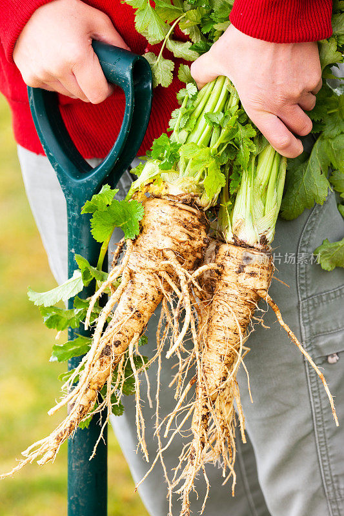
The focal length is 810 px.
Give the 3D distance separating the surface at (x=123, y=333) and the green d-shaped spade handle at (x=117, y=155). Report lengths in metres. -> 0.151 m
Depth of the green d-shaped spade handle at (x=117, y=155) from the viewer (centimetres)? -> 67.6 cm
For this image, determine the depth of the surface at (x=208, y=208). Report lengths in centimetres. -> 68.5 cm
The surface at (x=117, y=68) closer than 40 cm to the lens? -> No
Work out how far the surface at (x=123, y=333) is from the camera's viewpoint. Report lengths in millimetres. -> 687 mm
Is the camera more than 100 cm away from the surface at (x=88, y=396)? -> No
